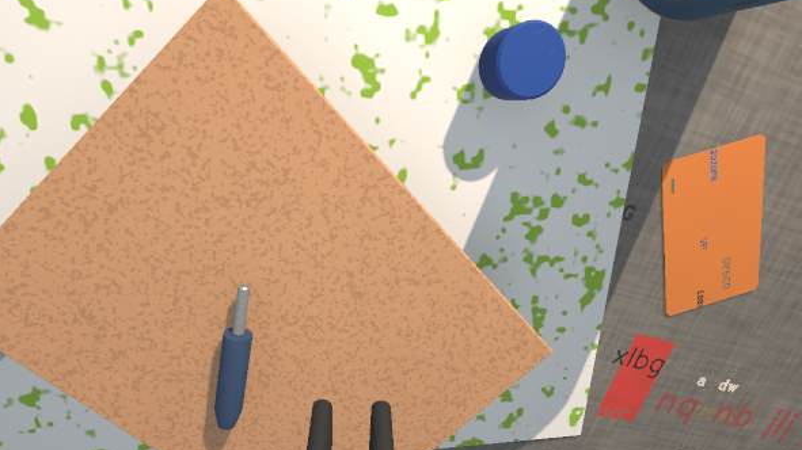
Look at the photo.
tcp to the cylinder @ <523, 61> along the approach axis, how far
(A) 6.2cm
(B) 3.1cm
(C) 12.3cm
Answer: C
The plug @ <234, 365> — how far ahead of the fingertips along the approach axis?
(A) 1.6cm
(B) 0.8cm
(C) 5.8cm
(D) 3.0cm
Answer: C
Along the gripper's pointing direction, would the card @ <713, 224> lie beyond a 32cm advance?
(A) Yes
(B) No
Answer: B
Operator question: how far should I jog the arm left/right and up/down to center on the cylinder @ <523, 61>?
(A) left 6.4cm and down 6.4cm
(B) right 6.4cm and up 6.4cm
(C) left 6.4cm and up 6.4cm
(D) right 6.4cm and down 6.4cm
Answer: B
